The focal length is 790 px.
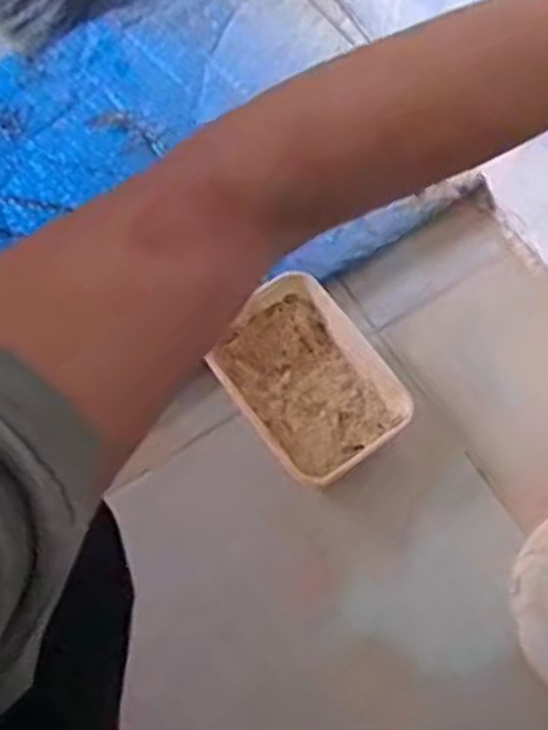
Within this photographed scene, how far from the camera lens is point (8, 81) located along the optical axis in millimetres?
816

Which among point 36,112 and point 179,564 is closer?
point 179,564

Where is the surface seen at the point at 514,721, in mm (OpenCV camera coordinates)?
(190, 282, 608)

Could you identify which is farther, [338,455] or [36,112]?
[36,112]

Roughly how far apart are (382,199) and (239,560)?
40.8 cm

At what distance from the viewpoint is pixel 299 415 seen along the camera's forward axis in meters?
0.677

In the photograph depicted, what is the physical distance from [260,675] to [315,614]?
0.063 meters

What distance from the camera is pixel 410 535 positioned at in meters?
0.655

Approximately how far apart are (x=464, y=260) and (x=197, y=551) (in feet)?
1.211

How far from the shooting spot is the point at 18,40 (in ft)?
2.757

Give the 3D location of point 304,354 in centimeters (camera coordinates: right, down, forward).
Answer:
(2.7, -1.0, 69.3)

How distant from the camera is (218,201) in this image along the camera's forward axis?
10.70 inches

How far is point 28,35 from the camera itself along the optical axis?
2.763 feet

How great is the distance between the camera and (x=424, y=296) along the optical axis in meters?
0.740

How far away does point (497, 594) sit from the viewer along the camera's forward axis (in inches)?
25.13

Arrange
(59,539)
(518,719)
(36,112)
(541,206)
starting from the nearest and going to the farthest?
(59,539) < (518,719) < (541,206) < (36,112)

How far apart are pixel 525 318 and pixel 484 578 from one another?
0.298 metres

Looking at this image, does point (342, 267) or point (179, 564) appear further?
point (342, 267)

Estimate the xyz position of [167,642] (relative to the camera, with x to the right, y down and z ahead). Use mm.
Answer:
(-82, 216, 610)

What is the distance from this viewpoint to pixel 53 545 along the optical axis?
0.219 metres

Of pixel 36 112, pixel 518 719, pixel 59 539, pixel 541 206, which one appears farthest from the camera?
pixel 36 112

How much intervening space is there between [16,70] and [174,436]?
42.7 centimetres

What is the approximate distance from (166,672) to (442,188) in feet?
1.617
